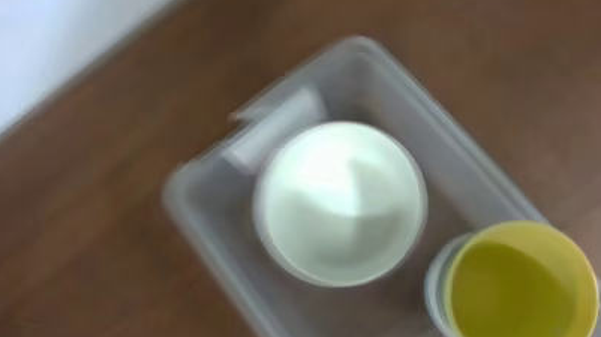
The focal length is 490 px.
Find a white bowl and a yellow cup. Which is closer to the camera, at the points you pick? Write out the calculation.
White bowl: pixel (340, 187), depth ≈ 37.7 cm
Yellow cup: pixel (520, 286), depth ≈ 27.9 cm
Comparison: 27.9 < 37.7
Closer to the camera: yellow cup
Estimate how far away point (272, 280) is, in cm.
42.4
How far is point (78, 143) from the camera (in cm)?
46.9
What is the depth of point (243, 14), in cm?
47.4
